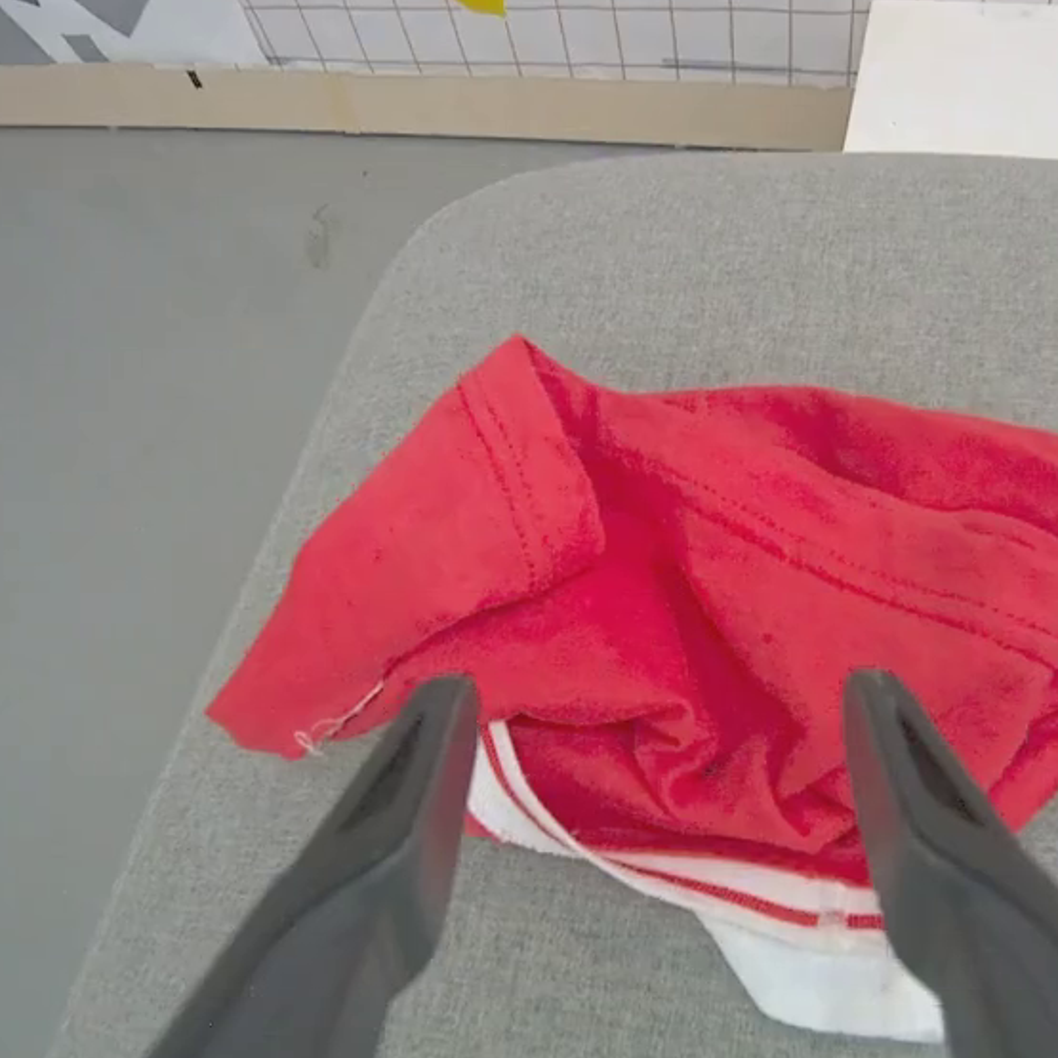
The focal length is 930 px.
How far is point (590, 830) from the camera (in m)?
0.192
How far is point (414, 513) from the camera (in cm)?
18.8
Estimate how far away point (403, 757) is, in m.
0.095
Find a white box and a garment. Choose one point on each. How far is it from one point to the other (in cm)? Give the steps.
White box: pixel (1009, 79), depth ≈ 66.0 cm
Garment: pixel (784, 593), depth ≈ 18.2 cm
Offset across the image ≈ 46.5 cm
Depth offset = 66.0 - 18.2 = 47.8 cm
Total distance = sqrt(offset across the image^2 + depth offset^2) = sqrt(46.5^2 + 47.8^2) = 66.7 cm
